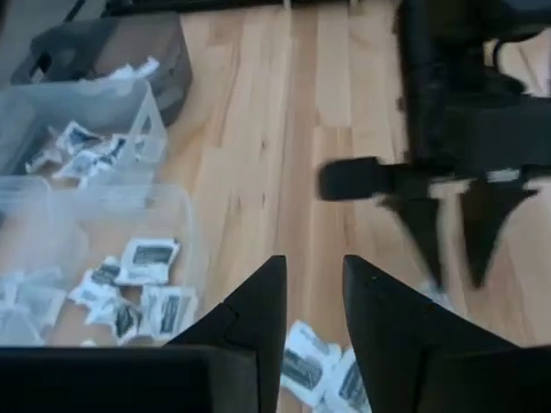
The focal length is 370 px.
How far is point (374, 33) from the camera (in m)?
0.537
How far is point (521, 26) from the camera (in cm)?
19.1
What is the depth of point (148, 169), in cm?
41.0
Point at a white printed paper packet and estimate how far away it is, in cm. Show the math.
Pixel: (311, 356)
Endpoints: (293, 391), (318, 337)
Size in the image = √((318 − 293)² + (391 − 337)²) = 60 px
Physical size ≈ 4.5 cm
Depth = focal length × physical size ÷ size in the image = 370 × 4.5 ÷ 60 = 27.8 cm
